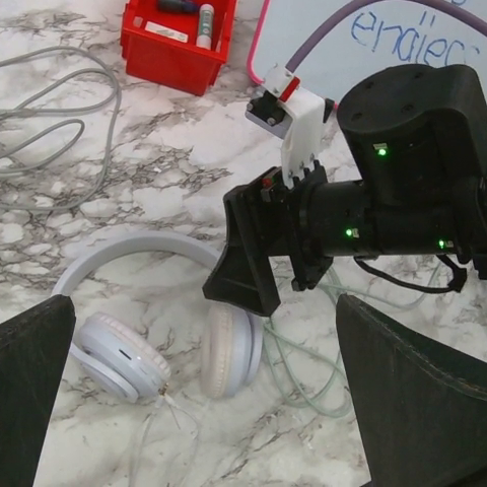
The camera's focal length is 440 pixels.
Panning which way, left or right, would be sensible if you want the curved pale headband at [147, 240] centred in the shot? left
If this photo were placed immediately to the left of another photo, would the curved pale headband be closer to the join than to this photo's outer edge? no
